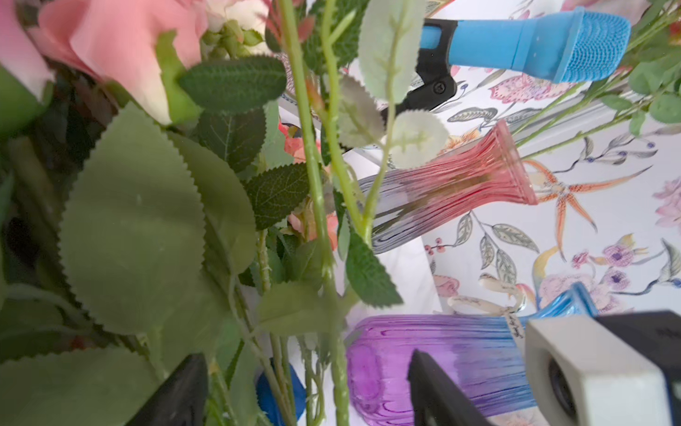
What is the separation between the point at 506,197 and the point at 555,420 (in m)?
0.288

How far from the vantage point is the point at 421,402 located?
93 mm

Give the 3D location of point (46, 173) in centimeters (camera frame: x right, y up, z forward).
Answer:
(-8.5, 1.1, 8.2)

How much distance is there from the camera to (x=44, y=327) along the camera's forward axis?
0.269 feet

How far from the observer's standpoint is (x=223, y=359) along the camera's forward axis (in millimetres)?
172

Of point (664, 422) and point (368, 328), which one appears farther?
point (368, 328)

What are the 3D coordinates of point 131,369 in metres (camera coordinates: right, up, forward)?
(-0.067, -0.047, 0.096)

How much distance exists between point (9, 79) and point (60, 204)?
0.119 feet

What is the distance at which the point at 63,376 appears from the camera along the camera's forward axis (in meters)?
0.083

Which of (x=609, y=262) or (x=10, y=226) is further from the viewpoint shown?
(x=609, y=262)

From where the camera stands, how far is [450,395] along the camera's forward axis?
0.080 meters

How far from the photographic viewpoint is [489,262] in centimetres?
71.2

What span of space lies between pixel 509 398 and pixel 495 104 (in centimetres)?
48.2

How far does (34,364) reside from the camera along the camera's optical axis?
3.11 inches

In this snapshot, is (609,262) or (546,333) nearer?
(546,333)

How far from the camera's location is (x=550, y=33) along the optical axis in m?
0.233

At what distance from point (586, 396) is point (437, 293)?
692 mm
